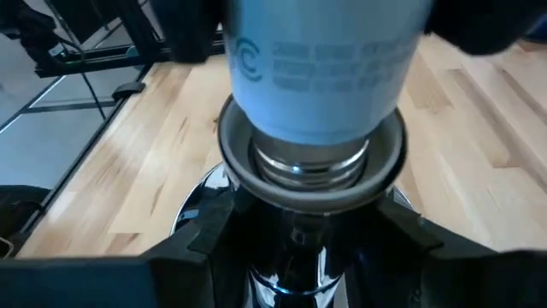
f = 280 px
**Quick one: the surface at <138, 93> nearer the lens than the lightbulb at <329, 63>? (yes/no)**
No

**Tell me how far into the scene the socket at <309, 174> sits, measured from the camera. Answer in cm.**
Around 6.5 centimetres.

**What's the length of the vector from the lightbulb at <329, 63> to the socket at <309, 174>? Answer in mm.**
It's about 27 millimetres.

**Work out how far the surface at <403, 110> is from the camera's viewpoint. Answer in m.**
Roughly 0.343 metres.

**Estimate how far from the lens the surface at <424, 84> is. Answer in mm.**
373 millimetres, roughly.

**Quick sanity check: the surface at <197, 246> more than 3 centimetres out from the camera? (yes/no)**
Yes

